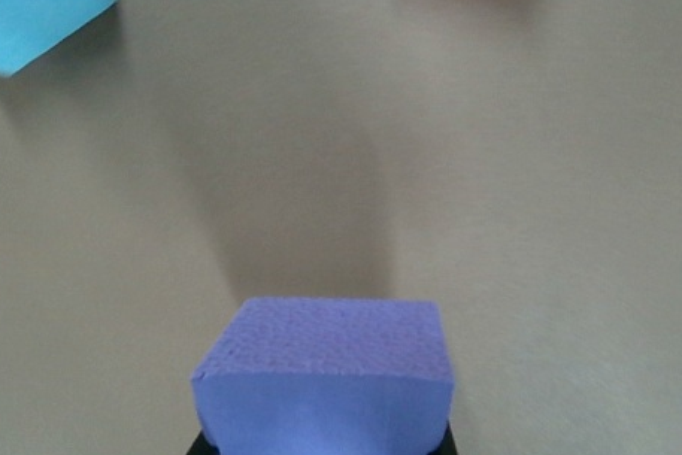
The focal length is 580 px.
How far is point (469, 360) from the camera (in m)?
0.246
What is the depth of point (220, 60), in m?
0.236
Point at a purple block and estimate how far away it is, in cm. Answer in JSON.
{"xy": [324, 394], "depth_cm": 13.1}
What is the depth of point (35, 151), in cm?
25.0
